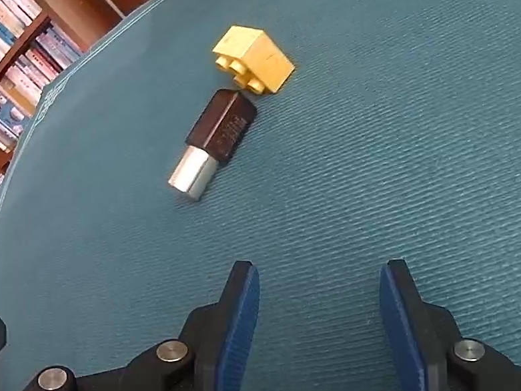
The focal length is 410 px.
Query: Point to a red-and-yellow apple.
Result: not in frame
Query: Can you estimate how wide the yellow toy brick actually is? A rough figure will do.
Result: 3 centimetres
